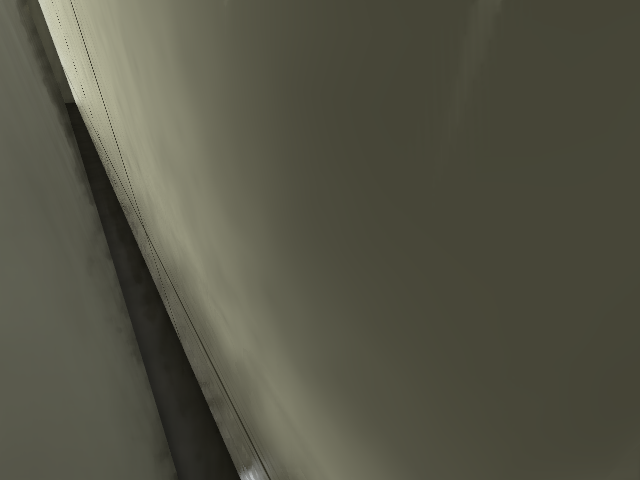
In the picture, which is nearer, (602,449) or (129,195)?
(602,449)

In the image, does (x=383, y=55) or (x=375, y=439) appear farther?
(x=375, y=439)

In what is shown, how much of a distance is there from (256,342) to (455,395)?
22.9cm

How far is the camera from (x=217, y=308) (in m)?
0.42

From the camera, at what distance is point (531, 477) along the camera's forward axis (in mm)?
93

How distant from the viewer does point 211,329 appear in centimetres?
52.9

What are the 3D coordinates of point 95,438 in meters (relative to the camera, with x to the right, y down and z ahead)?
(-0.212, 0.188, 0.323)

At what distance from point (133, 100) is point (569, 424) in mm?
552

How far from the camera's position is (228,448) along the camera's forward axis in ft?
3.37

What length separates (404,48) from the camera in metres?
0.08

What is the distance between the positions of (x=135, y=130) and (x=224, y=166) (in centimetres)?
41.3

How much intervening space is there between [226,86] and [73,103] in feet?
23.51

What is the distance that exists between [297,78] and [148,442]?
77.6 cm

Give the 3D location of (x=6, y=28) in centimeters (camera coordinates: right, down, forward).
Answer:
(-81.7, -55.1, 89.0)

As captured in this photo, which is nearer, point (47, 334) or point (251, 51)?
point (251, 51)

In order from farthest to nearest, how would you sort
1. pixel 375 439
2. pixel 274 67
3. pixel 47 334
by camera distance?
pixel 47 334 → pixel 375 439 → pixel 274 67

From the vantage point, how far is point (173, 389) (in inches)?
49.11

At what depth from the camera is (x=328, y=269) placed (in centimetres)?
15.3

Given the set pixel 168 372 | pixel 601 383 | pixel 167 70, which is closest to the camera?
pixel 601 383

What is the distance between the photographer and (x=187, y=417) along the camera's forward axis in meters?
1.16

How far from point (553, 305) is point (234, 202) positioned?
20.0 centimetres

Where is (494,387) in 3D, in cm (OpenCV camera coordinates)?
(4.8, 4.1, 9.4)

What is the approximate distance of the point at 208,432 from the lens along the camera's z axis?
111.6 cm
